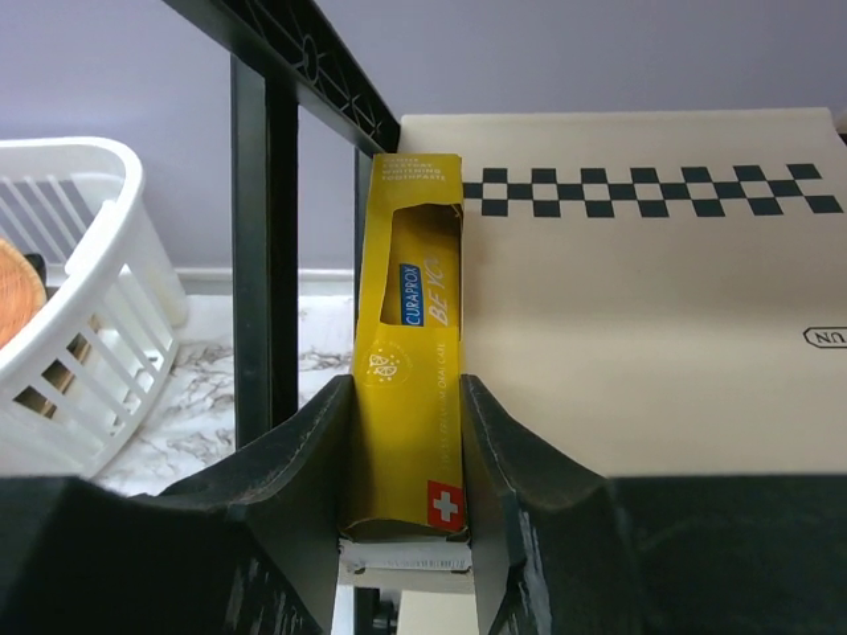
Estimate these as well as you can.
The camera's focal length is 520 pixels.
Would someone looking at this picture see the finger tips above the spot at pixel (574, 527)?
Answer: yes
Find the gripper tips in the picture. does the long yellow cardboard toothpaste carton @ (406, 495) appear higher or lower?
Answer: lower
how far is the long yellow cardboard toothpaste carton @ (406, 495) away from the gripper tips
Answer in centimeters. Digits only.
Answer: 3.8
